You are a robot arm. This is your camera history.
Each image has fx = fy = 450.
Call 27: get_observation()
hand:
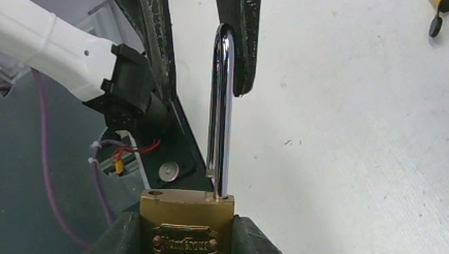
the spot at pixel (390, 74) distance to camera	22 inches
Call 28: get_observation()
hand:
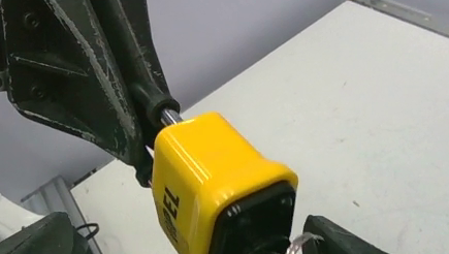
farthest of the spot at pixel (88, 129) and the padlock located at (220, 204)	The spot at pixel (88, 129)
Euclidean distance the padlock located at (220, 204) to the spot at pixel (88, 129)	4 inches
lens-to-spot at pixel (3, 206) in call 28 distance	21 inches
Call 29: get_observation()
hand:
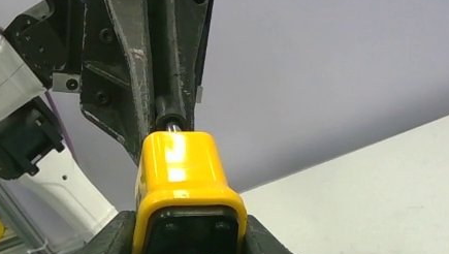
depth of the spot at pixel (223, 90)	32 inches
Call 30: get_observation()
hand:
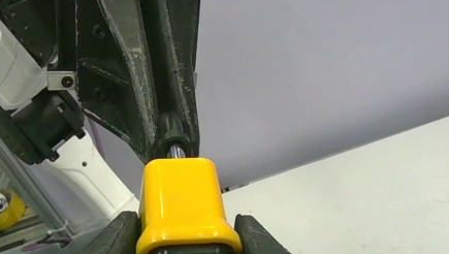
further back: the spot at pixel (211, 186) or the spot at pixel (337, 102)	The spot at pixel (337, 102)
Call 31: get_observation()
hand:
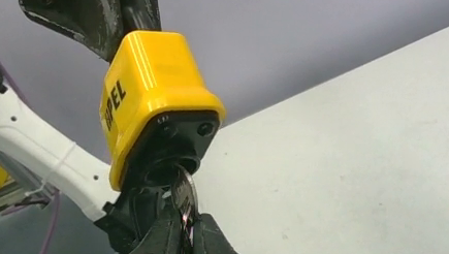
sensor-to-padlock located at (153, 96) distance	5 inches
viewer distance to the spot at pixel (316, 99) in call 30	34 inches
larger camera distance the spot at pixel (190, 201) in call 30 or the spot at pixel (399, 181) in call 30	The spot at pixel (399, 181) in call 30
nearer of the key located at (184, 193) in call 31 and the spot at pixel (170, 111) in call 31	The spot at pixel (170, 111) in call 31
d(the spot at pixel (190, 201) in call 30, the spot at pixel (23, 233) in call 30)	38 inches
